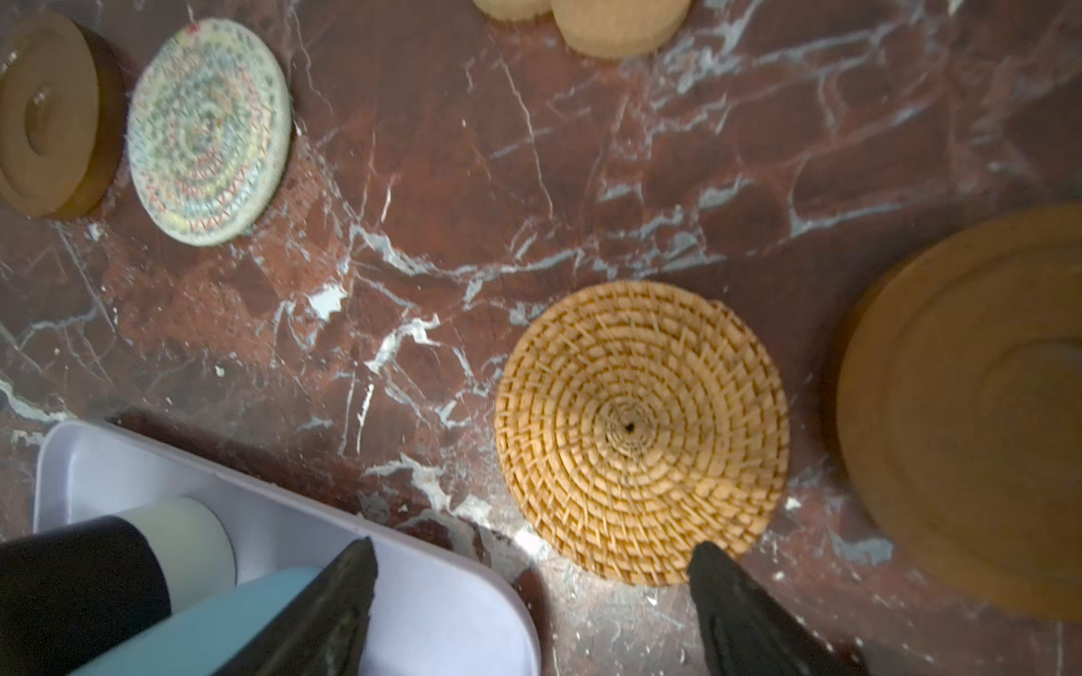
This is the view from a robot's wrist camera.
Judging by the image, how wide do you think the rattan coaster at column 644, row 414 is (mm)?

106

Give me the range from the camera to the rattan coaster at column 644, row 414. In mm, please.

143

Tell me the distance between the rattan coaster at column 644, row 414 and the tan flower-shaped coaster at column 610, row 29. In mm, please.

133

